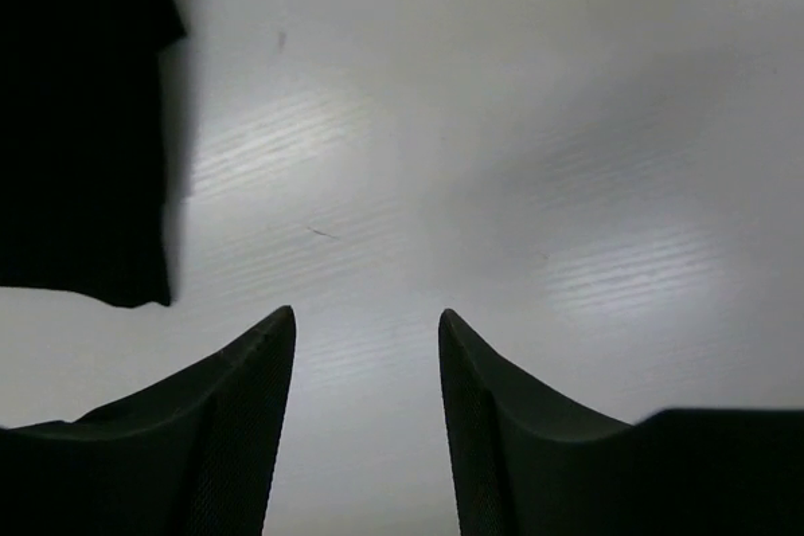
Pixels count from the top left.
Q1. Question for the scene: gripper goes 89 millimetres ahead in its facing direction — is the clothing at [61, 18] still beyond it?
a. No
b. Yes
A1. b. Yes

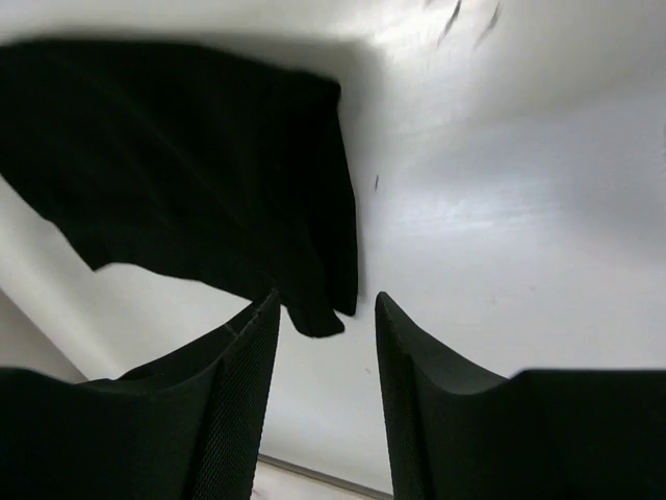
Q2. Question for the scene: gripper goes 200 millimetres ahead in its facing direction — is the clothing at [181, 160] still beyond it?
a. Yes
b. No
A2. b. No

